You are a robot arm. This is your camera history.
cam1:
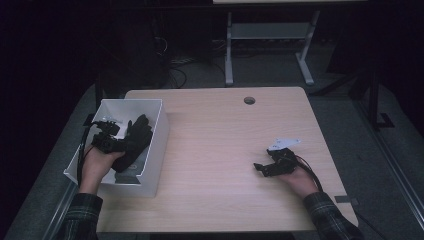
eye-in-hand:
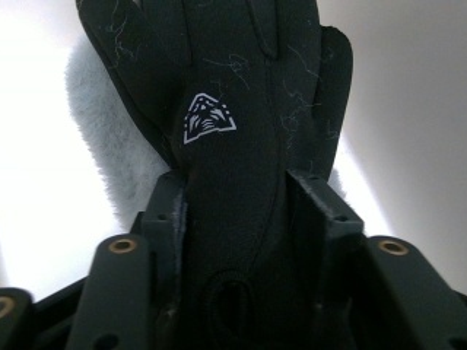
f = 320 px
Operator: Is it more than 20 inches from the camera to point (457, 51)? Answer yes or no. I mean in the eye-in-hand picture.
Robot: No.
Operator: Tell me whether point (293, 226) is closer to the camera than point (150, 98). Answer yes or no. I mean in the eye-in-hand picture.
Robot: Yes.
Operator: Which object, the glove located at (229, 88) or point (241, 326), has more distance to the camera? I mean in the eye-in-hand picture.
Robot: The glove located at (229, 88).
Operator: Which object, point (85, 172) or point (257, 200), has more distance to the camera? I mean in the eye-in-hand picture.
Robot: Point (85, 172).
